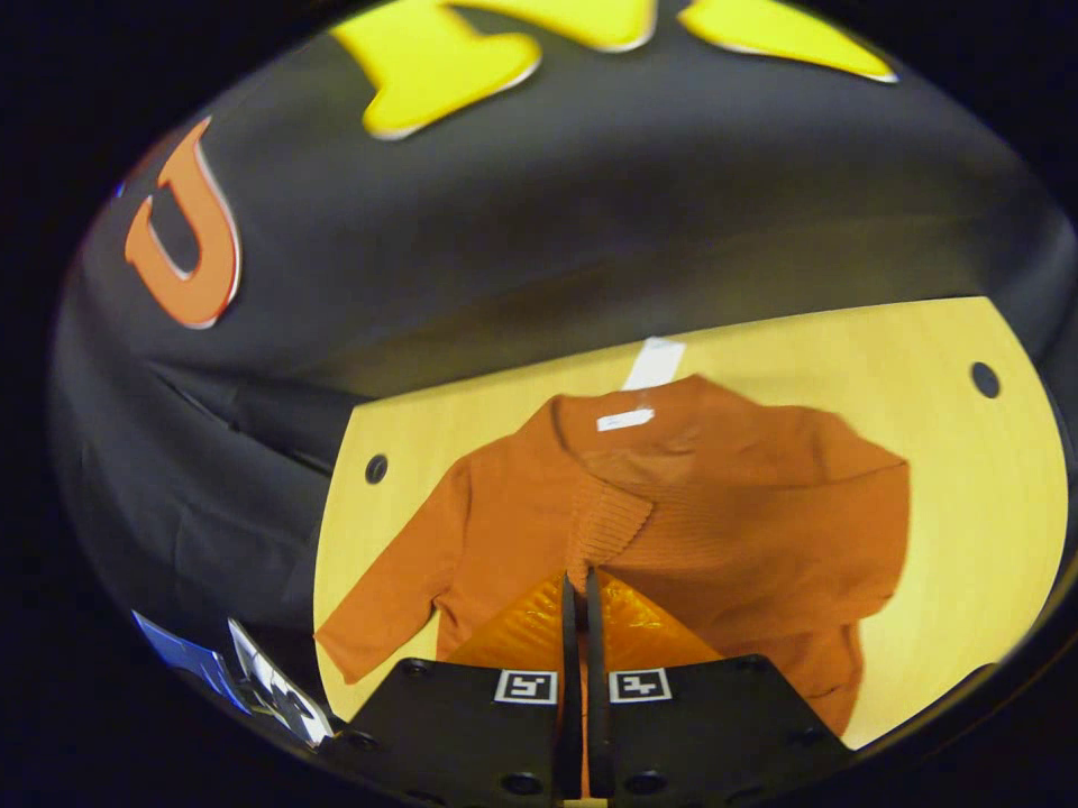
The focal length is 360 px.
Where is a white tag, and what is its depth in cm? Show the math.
Position in the image: (626, 420)
Opposite edges: (596, 426), (652, 413)
Apparent size = sqrt((652 - 596)**2 + (426 - 413)**2) = 57 px
Real size ~ 6.2 cm
Depth = focal length * real size / apparent size = 360 * 6.2 / 57 = 39.2 cm
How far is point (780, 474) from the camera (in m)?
0.28
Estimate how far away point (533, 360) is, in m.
0.47
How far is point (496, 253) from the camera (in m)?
0.27
